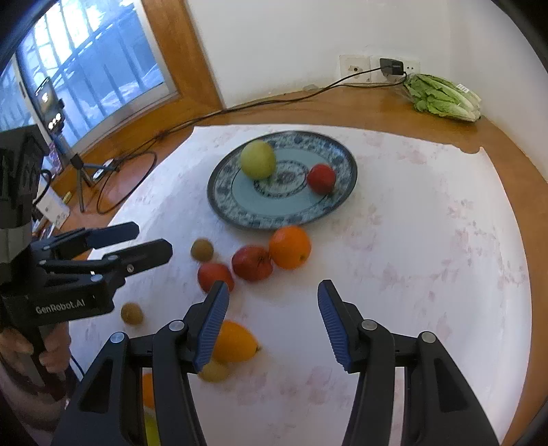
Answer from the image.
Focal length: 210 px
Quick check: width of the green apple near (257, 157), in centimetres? 4.1cm
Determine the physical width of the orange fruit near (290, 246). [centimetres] 3.3cm
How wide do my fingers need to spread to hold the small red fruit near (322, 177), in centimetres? 3.0cm
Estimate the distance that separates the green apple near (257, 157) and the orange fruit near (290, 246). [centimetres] 11.8cm
